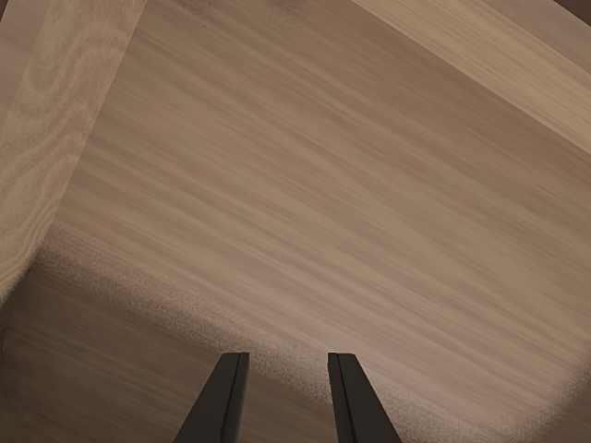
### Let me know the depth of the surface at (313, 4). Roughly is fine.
about 108 mm

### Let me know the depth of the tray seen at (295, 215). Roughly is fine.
about 122 mm

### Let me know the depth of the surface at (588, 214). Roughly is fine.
about 124 mm

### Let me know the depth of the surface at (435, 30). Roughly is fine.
about 98 mm

